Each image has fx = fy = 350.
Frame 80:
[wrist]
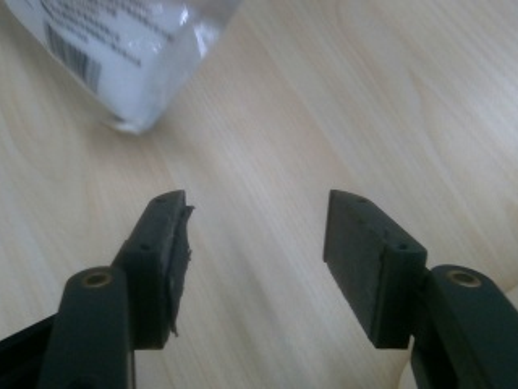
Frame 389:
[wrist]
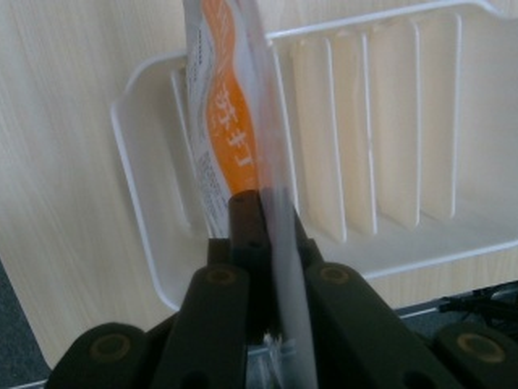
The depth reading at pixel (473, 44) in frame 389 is 22.8 cm.
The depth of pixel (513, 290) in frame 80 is 17.1 cm.
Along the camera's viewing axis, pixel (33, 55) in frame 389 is 22.2 cm out.
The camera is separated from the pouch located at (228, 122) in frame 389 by 11.9 cm.
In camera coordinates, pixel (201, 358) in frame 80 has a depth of 14.2 cm.
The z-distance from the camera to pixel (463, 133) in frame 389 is 25.0 cm.
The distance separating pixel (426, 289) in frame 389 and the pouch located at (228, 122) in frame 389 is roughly 30.8 cm.
